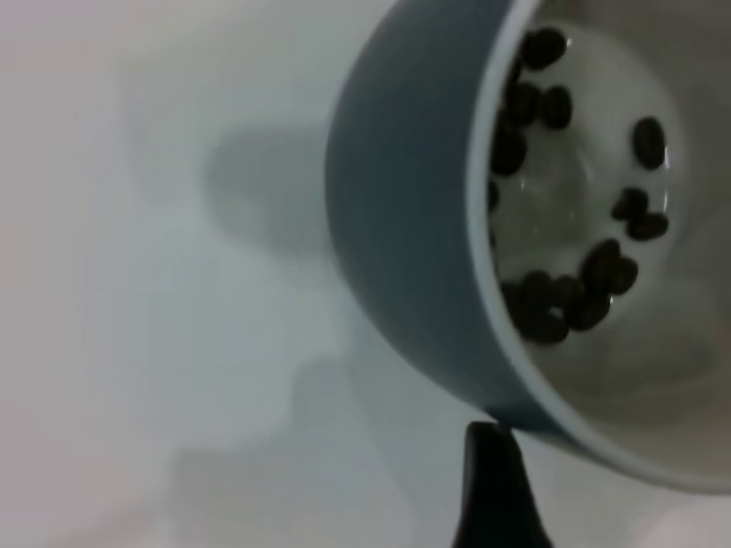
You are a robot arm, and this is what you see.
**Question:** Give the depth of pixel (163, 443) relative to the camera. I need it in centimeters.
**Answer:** 17.9

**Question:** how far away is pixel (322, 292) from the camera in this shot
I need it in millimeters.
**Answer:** 181

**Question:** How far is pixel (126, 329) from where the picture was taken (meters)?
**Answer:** 0.173

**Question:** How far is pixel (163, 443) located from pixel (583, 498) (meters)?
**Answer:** 0.119

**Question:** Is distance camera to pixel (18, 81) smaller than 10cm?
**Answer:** No.

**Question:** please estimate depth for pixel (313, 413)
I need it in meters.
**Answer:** 0.185

